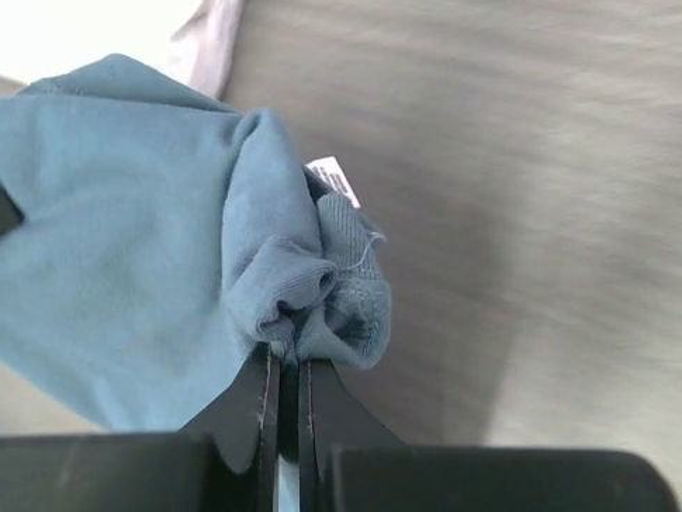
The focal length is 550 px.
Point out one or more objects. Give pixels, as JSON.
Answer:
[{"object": "small white label", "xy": [332, 176]}]

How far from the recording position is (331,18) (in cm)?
30.5

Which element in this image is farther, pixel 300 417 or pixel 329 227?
pixel 329 227

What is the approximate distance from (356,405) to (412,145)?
0.206 m

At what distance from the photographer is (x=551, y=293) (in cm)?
25.1

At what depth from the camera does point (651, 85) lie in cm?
23.8

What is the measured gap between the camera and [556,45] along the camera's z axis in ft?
0.835

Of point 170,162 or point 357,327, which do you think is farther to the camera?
point 170,162

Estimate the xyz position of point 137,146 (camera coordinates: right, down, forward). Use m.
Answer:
(-0.068, -0.037, 0.182)

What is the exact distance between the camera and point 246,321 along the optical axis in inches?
4.83

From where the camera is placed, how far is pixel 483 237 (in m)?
0.266

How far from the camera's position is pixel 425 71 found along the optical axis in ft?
0.921

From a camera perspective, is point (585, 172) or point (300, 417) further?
point (585, 172)

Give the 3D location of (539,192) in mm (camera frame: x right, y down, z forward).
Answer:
(89, -28, 255)

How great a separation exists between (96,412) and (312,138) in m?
0.182

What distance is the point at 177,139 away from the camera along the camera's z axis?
0.181m

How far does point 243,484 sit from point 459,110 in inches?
9.99

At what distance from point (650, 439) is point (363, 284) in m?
0.169
